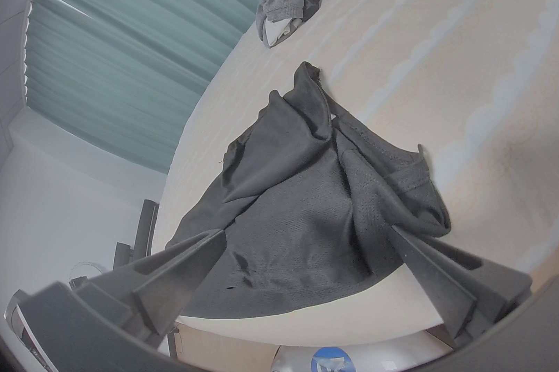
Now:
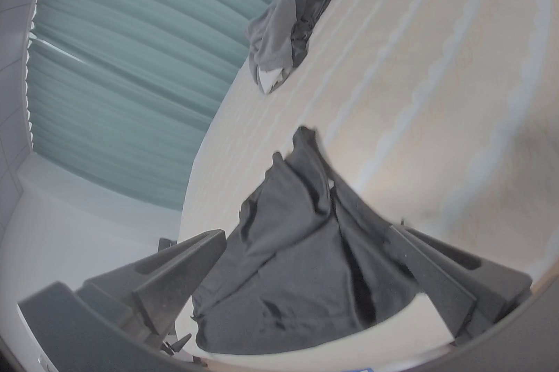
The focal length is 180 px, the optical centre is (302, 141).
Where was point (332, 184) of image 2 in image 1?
[334, 116]
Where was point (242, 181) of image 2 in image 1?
[232, 131]
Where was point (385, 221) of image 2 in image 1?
[394, 148]
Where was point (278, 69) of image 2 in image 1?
[287, 18]
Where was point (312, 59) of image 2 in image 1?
[324, 12]
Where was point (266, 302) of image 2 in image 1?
[236, 254]
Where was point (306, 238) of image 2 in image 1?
[296, 173]
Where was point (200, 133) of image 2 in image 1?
[197, 95]
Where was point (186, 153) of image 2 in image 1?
[180, 115]
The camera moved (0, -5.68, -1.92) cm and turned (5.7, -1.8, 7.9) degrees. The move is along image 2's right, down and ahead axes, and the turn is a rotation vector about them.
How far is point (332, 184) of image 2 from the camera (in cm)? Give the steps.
Same point in image 1: (334, 116)
Lens distortion: small
Corrected for the turn = (334, 116) rotated by (-5.7, 1.8, -7.9) degrees = (337, 129)
Parallax in y = 129 - 184 = -55 px
Pixels from centre = 129 - 141 = -12 px
Depth = (focal length · move down - pixels from centre · move ahead) / parallax = (180 · (-5.68) - (-12) · (-1.92)) / (-55) = (-1022.4 - 23.04) / (-55) = -1045.44 / (-55) = 19.0 cm
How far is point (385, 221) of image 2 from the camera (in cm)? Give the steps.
Same point in image 1: (394, 148)
Lens distortion: too large to triangulate
Depth by eye ≈ 13.0 cm
